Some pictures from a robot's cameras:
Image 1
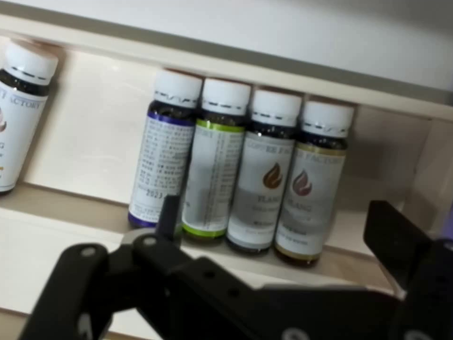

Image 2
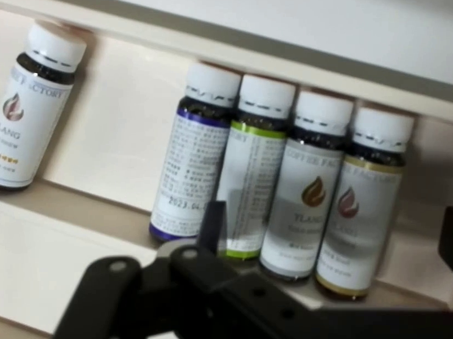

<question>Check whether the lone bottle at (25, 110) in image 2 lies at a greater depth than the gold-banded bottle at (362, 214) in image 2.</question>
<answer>Yep</answer>
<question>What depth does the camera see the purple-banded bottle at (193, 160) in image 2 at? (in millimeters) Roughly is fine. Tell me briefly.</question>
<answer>The depth is 172mm.</answer>
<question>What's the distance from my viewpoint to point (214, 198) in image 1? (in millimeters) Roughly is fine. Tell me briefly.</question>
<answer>About 172mm.</answer>
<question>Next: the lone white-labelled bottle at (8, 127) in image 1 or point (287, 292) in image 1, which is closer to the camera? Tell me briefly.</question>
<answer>The closer one is point (287, 292) in image 1.</answer>
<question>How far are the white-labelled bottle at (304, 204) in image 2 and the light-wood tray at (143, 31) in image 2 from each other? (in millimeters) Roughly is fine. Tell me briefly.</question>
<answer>Looks like 97mm.</answer>
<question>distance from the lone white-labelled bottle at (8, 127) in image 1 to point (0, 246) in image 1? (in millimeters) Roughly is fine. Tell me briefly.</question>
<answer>Around 85mm.</answer>
